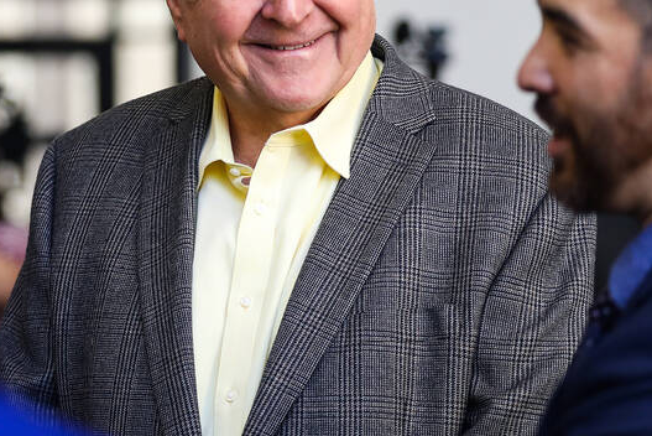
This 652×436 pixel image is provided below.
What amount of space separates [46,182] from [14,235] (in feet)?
5.17

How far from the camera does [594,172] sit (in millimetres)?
1207

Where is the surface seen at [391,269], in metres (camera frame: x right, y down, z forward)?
(0.07, 0.06, 1.65)

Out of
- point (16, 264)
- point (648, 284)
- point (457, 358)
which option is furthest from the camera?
point (16, 264)

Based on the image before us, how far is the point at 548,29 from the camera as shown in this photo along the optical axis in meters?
1.21

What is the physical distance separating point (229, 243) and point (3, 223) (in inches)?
81.4

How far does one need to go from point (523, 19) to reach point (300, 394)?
3.55 metres

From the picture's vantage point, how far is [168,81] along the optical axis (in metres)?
4.66

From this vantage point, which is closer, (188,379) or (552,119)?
(552,119)

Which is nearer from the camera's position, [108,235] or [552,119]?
[552,119]

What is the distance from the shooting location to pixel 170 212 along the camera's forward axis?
176cm

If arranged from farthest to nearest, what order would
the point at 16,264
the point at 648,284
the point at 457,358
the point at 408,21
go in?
1. the point at 408,21
2. the point at 16,264
3. the point at 457,358
4. the point at 648,284

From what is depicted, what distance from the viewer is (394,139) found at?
1.73 meters

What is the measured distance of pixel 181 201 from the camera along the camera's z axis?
1756 mm

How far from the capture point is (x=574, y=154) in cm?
122

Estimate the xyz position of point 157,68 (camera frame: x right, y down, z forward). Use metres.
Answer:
(-0.55, -0.48, 4.65)

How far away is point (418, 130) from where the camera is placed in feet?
5.74

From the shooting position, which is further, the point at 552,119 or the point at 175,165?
the point at 175,165

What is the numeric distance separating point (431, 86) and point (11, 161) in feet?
9.78

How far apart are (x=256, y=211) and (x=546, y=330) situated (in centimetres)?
37

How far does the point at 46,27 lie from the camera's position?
4.60 meters

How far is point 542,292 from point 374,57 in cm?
41

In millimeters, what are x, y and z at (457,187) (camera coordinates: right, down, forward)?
(153, -36, 1695)
